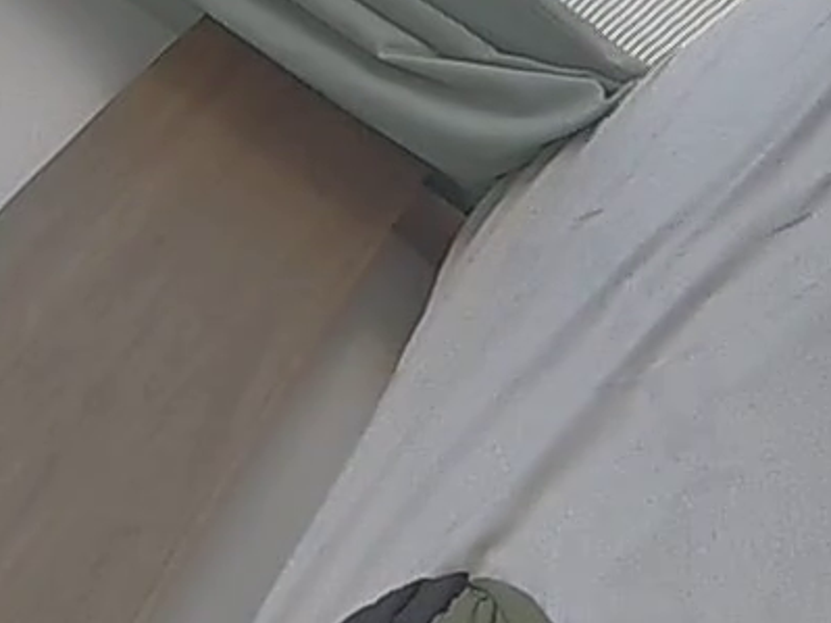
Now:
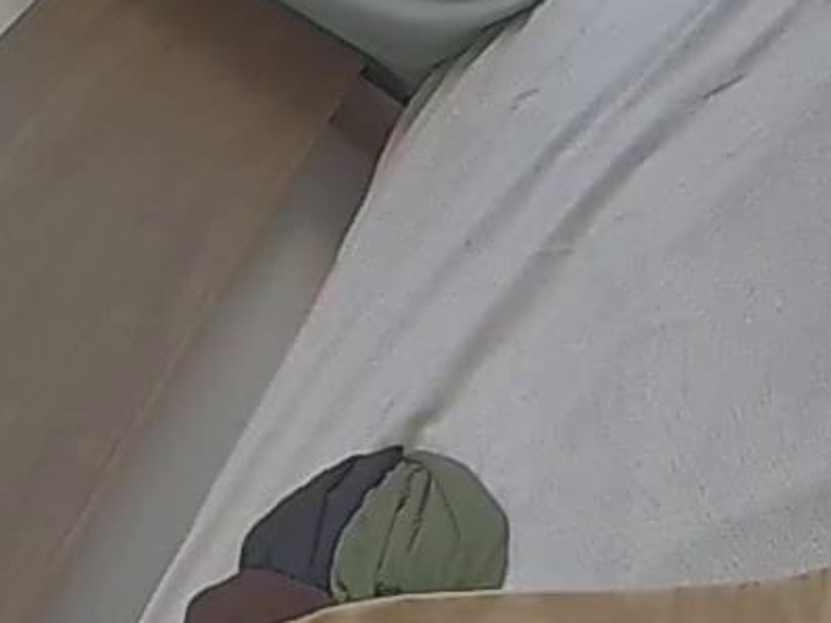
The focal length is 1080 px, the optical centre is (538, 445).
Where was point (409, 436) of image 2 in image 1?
[472, 561]
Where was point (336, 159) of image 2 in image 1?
[398, 266]
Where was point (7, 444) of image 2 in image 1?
[67, 543]
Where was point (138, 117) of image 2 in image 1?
[205, 222]
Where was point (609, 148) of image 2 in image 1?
[675, 279]
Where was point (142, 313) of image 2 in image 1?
[204, 416]
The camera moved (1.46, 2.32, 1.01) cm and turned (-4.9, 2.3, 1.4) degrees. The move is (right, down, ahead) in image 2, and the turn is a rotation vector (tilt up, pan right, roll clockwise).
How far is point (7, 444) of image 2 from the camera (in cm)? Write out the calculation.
Same point in image 1: (67, 543)
Lens distortion: too large to triangulate
Estimated depth ≈ 101.5 cm
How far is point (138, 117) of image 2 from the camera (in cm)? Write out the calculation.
Same point in image 1: (205, 222)
Lens distortion: too large to triangulate
Estimated depth ≈ 122.9 cm
